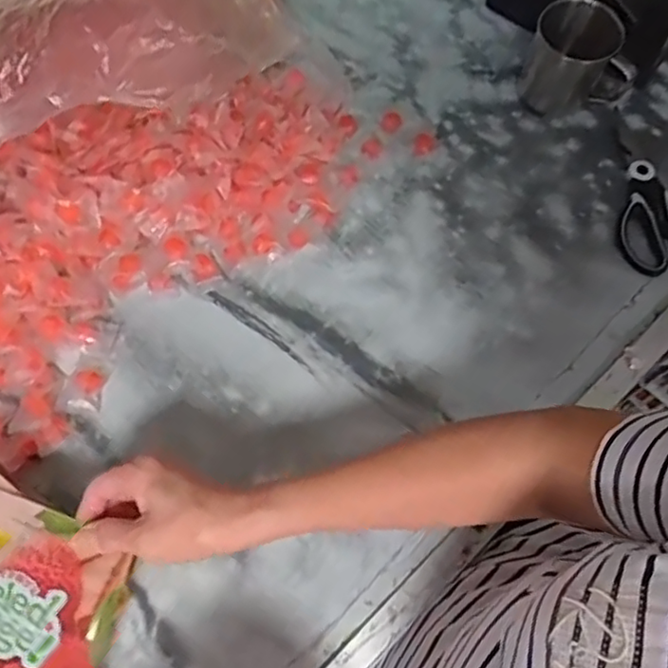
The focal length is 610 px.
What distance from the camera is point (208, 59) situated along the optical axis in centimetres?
50.0

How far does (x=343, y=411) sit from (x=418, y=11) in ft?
1.575

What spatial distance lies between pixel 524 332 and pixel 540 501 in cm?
21.1

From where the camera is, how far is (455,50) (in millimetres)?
700

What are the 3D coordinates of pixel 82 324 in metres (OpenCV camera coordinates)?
(-0.227, -0.009, 0.546)

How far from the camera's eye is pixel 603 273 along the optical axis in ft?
1.902

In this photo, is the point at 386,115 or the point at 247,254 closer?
the point at 247,254

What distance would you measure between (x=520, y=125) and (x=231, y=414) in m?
0.425

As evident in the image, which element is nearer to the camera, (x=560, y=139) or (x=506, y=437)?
(x=506, y=437)

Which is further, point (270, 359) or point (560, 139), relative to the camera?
point (560, 139)

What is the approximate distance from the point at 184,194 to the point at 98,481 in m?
0.287

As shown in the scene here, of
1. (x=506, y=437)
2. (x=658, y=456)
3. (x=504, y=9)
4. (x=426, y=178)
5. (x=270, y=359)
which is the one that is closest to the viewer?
(x=658, y=456)

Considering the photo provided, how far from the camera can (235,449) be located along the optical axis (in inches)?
20.24

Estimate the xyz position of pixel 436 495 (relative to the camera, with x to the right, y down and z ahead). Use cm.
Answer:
(6.6, 10.5, 39.1)

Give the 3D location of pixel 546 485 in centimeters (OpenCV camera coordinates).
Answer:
(13.2, 9.4, 37.7)

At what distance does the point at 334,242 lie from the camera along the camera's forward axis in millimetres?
590

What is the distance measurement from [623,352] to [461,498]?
0.249m

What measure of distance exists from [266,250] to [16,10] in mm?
270

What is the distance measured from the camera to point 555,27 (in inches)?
24.03

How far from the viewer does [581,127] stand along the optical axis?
25.20 inches

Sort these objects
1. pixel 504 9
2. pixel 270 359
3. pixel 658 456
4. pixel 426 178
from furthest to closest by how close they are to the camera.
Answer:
pixel 504 9 > pixel 426 178 > pixel 270 359 > pixel 658 456

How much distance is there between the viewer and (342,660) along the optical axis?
44.3 cm

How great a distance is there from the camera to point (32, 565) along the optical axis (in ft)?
1.338
